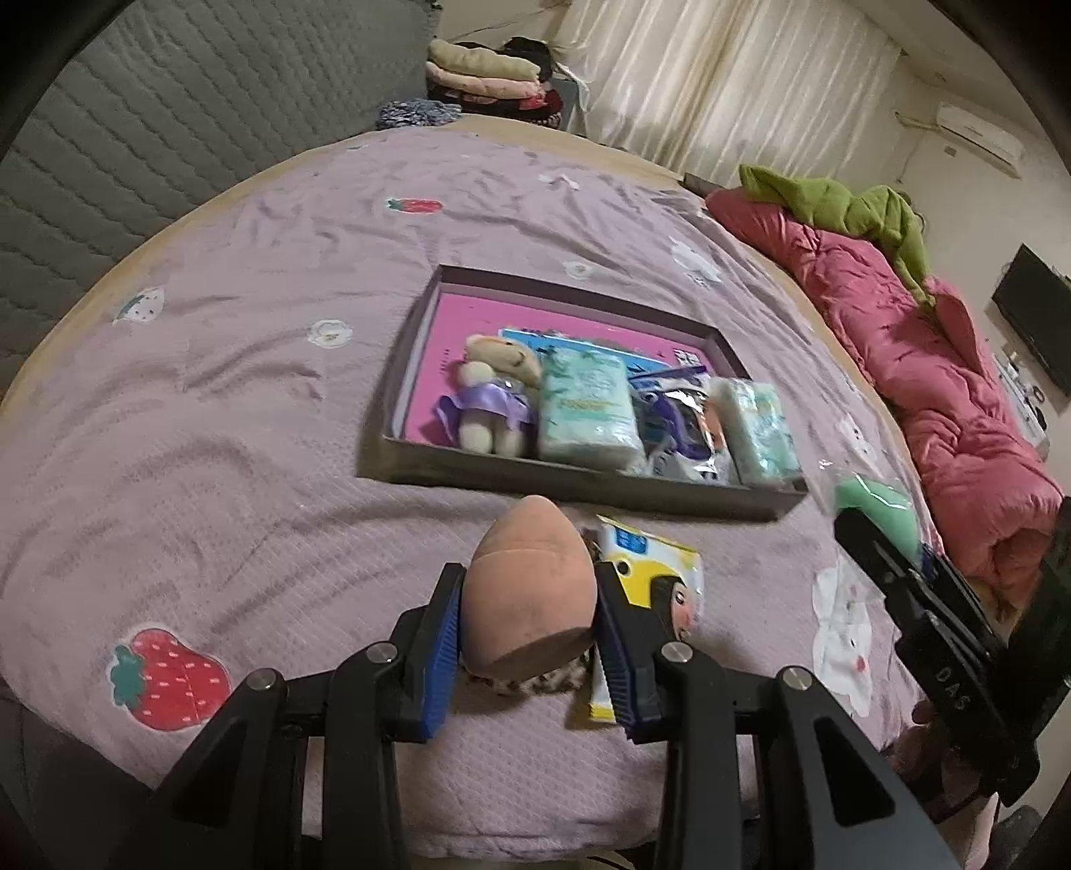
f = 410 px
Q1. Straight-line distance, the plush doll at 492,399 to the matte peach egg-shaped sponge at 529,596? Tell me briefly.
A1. roughly 157 millimeters

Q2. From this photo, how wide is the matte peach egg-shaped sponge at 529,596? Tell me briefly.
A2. 35 millimeters or so.

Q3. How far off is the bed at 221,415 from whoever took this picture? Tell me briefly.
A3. Depth: 216 millimeters.

